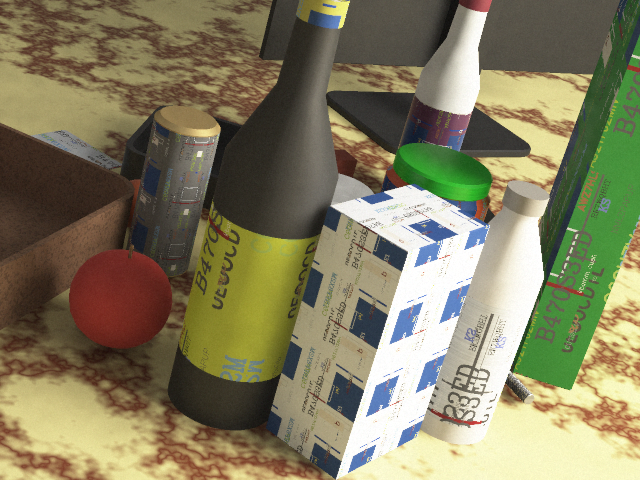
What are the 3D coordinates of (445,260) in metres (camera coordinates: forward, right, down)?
(0.822, 0.081, 0.013)

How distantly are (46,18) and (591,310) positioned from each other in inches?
32.64

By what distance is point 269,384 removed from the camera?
2.854ft

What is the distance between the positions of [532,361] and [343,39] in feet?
1.656

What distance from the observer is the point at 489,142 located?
4.982 ft

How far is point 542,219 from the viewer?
1174 mm

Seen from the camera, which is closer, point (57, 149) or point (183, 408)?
point (183, 408)

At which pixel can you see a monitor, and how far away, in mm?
[420, 34], 1456 mm

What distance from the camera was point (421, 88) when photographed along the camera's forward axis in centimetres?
124.7

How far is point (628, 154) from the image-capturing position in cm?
95.8

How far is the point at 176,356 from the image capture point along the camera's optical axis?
0.881 metres

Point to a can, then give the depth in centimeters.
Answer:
[173, 186], 99.7 centimeters

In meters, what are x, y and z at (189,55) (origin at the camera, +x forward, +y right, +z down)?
(1.556, -0.159, -0.225)

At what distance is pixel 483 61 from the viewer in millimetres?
1493

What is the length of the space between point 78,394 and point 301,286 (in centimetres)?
17.0

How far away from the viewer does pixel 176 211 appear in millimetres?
1007

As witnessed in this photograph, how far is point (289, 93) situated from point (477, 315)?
0.214m

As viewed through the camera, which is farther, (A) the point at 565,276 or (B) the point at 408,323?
(A) the point at 565,276

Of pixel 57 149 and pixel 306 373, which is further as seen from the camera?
pixel 57 149
